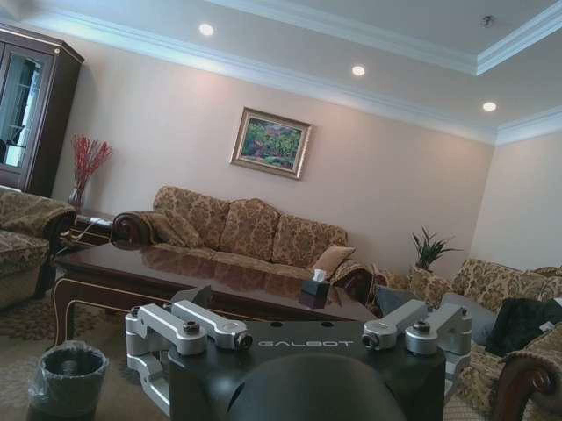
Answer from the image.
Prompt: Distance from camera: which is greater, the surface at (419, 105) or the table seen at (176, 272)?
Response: the surface at (419, 105)

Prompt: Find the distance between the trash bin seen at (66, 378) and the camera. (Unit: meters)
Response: about 1.15 meters

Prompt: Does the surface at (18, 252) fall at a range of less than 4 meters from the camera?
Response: yes

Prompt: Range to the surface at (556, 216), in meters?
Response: about 3.09 meters

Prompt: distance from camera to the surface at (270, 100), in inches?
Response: about 152 inches

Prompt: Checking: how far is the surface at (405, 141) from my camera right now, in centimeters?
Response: about 399 centimeters

